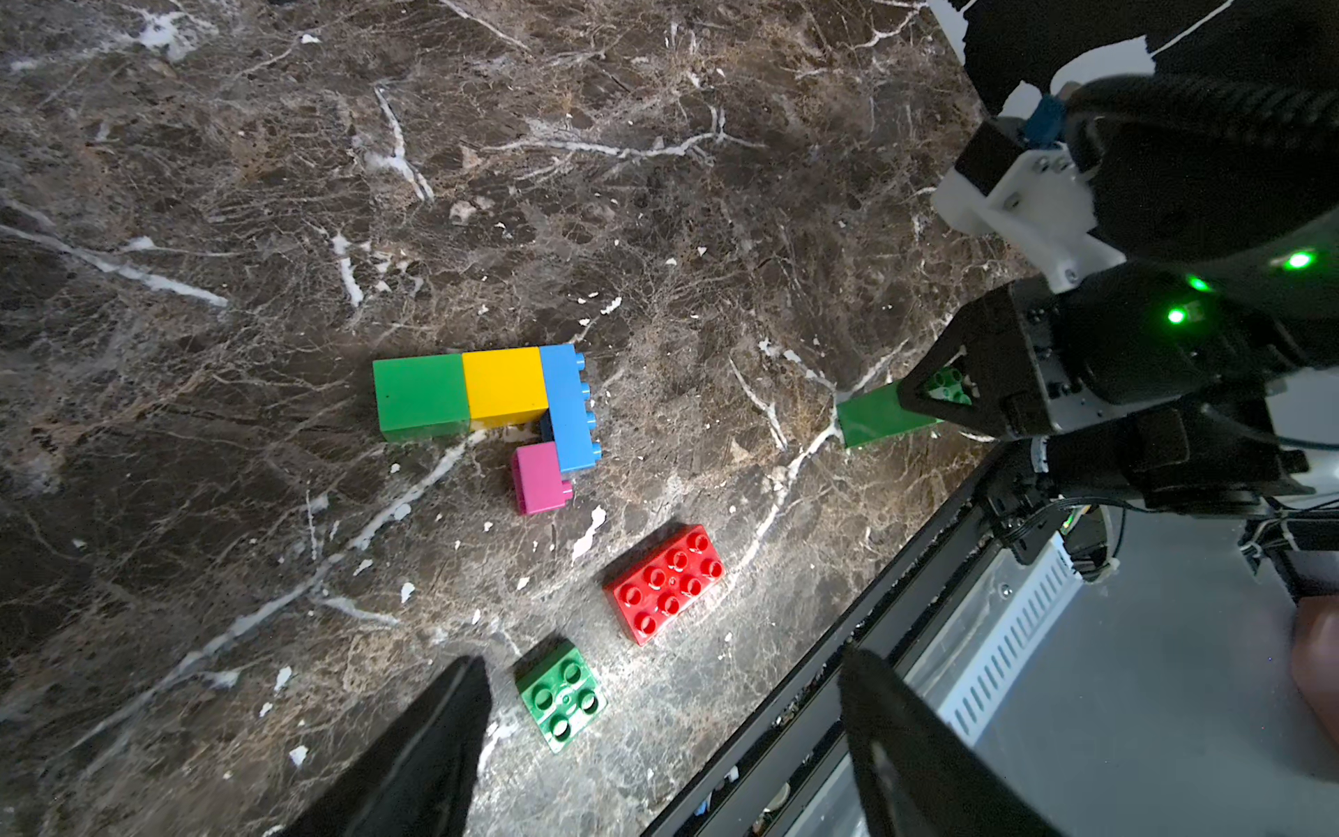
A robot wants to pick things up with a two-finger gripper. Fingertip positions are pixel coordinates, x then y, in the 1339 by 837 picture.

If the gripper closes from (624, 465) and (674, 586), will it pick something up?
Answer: No

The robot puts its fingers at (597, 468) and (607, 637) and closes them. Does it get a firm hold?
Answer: No

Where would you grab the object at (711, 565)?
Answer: [[640, 536], [685, 625]]

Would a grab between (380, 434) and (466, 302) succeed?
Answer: No

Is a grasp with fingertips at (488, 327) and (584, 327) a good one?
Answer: No

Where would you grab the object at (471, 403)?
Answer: [[464, 469], [527, 332]]

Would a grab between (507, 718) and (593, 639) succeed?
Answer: Yes

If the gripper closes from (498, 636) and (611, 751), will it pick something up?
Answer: Yes

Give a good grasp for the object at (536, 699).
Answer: [[513, 734], [603, 651]]

